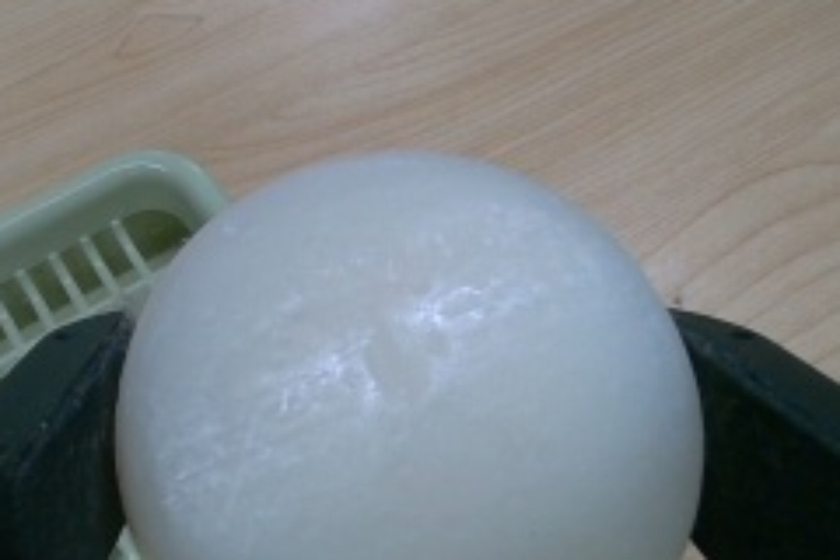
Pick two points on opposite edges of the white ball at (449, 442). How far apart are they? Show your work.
Real span ≈ 5.9 cm
Edges: (120, 442), (701, 442)
Apparent span = 701 - 120 = 581 px
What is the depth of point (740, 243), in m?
0.213
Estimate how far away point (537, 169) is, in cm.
22.5
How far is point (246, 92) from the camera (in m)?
0.239
